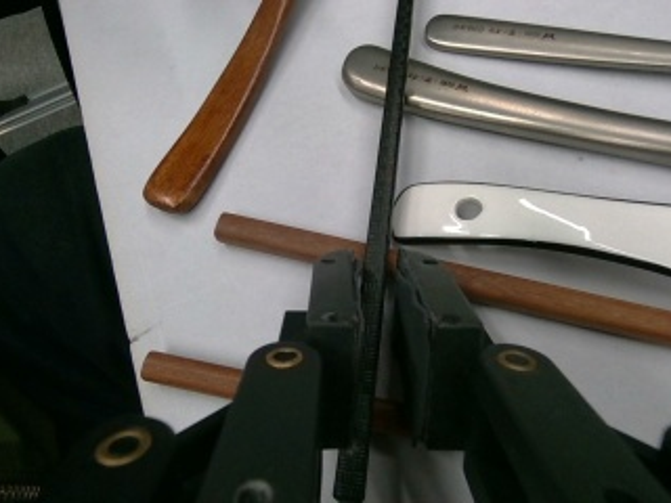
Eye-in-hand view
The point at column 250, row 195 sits 13.3 centimeters from the camera.
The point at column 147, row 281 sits 12.7 centimeters from the camera.
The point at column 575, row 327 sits 10.4 centimeters from the camera.
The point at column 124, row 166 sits 14.5 centimeters from the camera.
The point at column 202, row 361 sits 11.1 centimeters from the camera.
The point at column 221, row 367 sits 10.9 centimeters from the camera.
